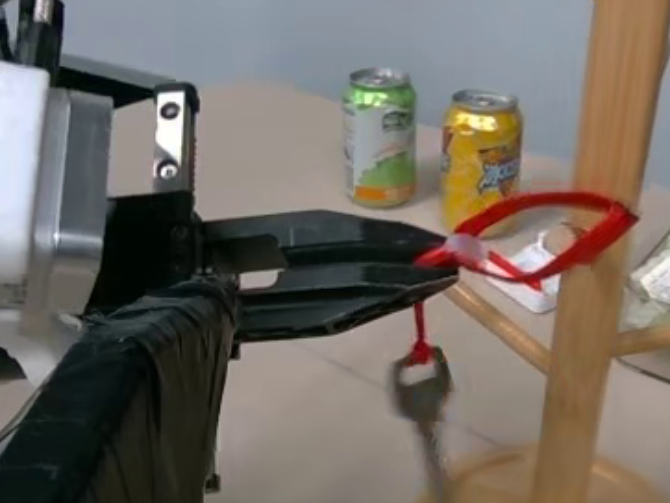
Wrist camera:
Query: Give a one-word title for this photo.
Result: Grasping
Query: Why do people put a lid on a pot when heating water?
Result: A lid keeps the heat in, so the water boils faster.
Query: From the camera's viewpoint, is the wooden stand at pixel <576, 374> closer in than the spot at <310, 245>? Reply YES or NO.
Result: NO
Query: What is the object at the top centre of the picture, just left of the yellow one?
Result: A green and white drink can
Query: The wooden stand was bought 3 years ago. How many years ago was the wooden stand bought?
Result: The wooden stand was bought 3 years ago.
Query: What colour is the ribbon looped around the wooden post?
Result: Red
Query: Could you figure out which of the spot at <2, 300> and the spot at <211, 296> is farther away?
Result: spot at <2, 300>
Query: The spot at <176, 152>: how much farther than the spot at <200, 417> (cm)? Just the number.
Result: 13.3
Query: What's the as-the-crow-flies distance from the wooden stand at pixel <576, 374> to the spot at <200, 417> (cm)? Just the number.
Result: 20.0
